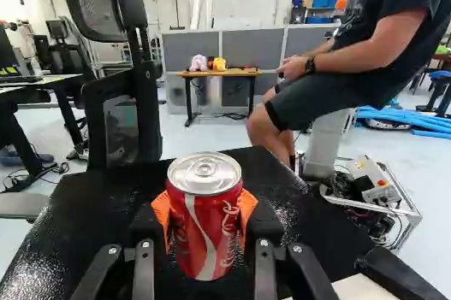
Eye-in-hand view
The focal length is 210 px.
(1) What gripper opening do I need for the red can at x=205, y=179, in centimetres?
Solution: 4.9 cm
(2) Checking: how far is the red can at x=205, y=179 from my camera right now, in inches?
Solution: 5.6 in
